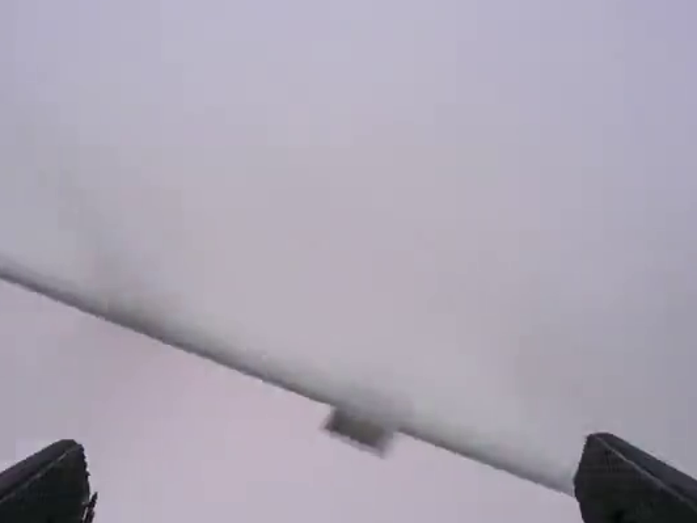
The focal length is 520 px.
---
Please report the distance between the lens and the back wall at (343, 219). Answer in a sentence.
The camera is 403 mm from the back wall at (343, 219).
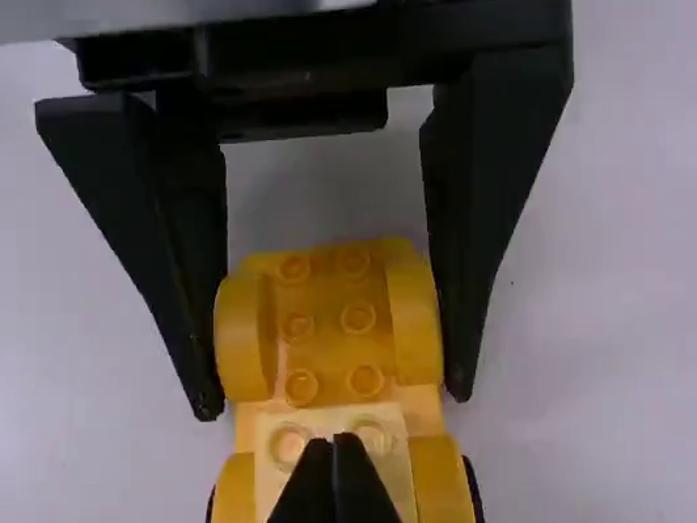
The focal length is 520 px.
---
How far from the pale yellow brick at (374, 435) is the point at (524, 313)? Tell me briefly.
Approximately 63 mm.
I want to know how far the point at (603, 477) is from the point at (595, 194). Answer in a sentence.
The distance is about 82 mm.
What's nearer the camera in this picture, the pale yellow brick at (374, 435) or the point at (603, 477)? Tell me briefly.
The pale yellow brick at (374, 435), I think.
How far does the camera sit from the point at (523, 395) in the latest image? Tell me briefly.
Approximately 138 mm.
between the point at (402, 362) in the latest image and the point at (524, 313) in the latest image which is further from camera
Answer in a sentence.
My answer is the point at (524, 313) in the latest image.
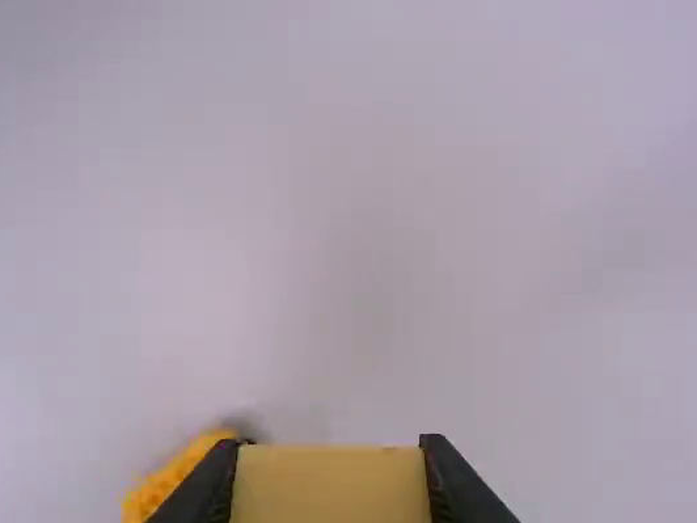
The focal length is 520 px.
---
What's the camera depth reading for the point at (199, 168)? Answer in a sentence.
Its depth is about 209 mm.
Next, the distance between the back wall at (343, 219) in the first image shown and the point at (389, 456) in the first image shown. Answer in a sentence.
It's about 221 mm.
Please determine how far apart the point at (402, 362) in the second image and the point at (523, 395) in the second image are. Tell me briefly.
Just about 43 mm.
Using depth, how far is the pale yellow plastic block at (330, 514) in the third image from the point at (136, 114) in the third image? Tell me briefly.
Straight line: 183 mm.
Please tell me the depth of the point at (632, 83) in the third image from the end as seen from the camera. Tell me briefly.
263 mm, roughly.
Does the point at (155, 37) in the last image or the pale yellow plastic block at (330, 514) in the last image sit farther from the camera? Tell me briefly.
The point at (155, 37) in the last image, I'd say.
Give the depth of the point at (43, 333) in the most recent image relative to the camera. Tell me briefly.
Looks like 210 mm.
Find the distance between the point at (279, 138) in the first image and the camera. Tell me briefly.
Around 388 mm.
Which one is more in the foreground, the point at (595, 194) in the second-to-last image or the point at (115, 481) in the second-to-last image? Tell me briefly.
The point at (115, 481) in the second-to-last image.
